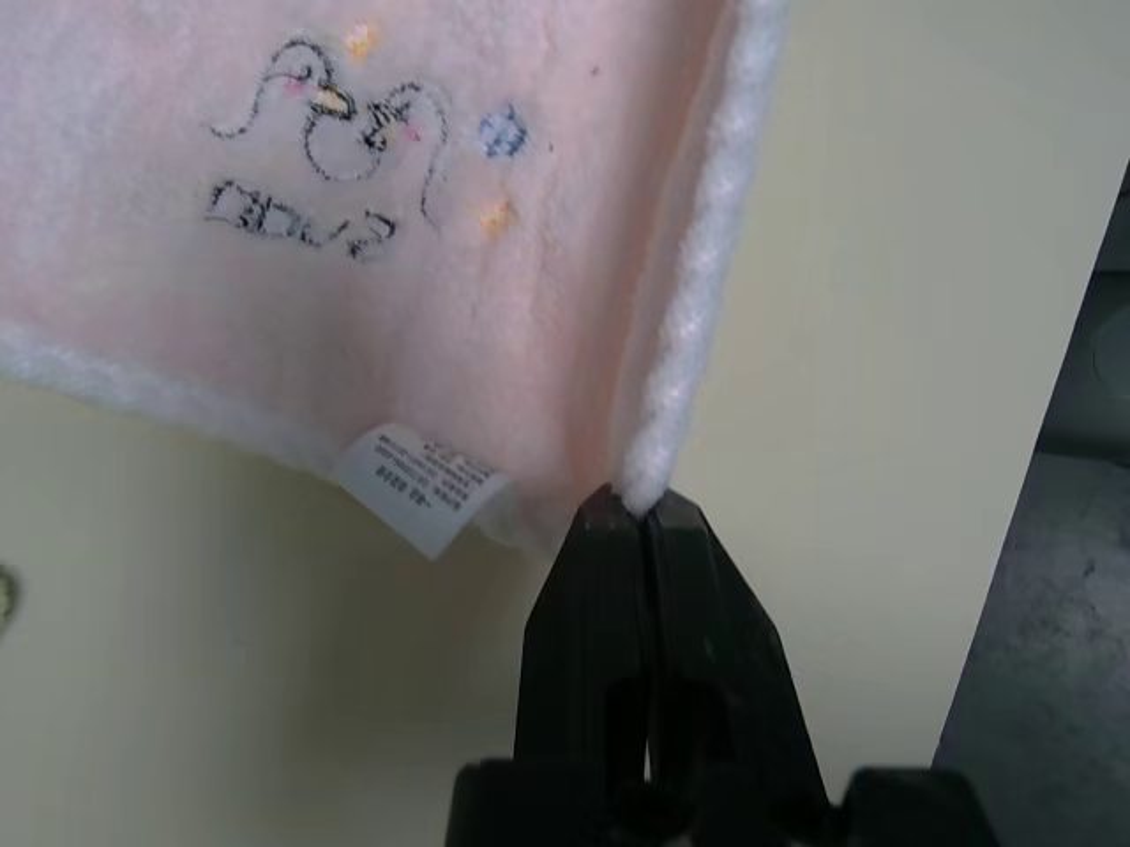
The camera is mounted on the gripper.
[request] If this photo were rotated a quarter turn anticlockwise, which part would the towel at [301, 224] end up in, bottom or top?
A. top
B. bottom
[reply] B
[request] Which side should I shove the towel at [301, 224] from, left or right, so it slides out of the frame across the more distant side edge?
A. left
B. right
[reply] A
